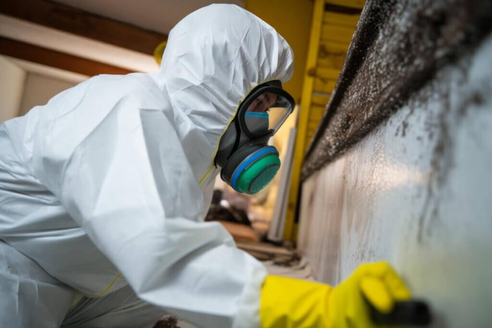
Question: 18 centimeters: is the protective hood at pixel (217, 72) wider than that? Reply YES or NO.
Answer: YES

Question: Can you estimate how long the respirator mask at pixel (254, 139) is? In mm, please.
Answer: about 232 millimeters

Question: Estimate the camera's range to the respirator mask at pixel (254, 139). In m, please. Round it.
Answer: about 0.84 meters

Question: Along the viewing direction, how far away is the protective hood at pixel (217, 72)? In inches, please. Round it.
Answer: about 31 inches

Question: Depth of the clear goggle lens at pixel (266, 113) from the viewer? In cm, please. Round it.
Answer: about 86 centimeters

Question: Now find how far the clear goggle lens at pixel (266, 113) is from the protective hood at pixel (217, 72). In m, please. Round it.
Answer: about 0.14 meters

